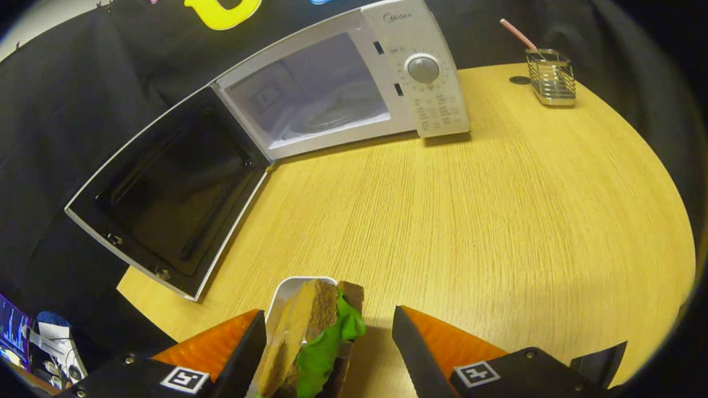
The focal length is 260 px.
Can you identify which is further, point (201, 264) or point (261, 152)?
point (261, 152)

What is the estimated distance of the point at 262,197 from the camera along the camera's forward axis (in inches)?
18.12

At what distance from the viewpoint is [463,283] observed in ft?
0.694

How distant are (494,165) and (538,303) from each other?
203 mm

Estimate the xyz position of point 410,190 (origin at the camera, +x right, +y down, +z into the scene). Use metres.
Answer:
(0.072, -0.012, 0.326)

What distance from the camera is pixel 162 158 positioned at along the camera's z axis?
281 millimetres

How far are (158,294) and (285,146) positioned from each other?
0.423 meters

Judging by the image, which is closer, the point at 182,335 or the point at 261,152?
the point at 182,335

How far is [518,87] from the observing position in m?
0.416

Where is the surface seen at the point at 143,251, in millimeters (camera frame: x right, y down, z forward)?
(-252, 71, 235)

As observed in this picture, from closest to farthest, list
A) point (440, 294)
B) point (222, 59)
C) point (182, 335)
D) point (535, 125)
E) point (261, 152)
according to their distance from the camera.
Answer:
point (440, 294)
point (182, 335)
point (535, 125)
point (261, 152)
point (222, 59)

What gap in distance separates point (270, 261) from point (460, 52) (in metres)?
0.714

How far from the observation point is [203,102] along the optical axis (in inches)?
13.50

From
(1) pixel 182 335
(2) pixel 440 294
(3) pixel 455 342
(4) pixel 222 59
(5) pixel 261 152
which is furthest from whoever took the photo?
(4) pixel 222 59

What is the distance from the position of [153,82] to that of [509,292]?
1335 millimetres

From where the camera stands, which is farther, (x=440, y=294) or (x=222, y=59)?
(x=222, y=59)

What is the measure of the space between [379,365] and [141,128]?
119.5cm

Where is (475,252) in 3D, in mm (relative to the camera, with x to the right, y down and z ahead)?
(119, 57, 230)

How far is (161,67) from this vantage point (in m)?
0.723

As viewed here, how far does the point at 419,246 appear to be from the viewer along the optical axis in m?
0.263

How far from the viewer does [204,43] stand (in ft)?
2.169

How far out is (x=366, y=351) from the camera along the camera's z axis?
192mm

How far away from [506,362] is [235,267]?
0.367m
